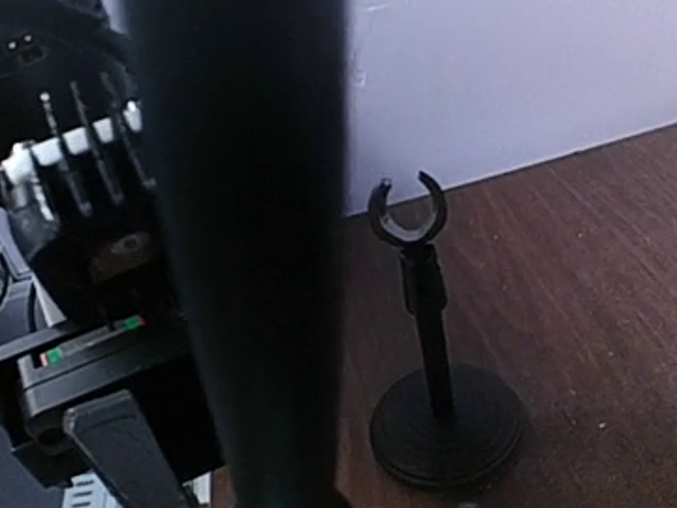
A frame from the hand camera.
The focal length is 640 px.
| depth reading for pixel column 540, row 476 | 40.7 centimetres |
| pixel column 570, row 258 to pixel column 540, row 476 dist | 24.0 centimetres |
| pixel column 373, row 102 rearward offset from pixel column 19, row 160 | 62.4 centimetres |
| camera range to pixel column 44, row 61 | 16.0 centimetres |
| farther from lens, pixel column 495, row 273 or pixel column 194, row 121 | pixel column 495, row 273 |
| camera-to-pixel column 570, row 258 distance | 57.8 centimetres |
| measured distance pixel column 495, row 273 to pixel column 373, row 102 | 25.3 centimetres |
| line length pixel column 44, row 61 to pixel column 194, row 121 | 15.1 centimetres |
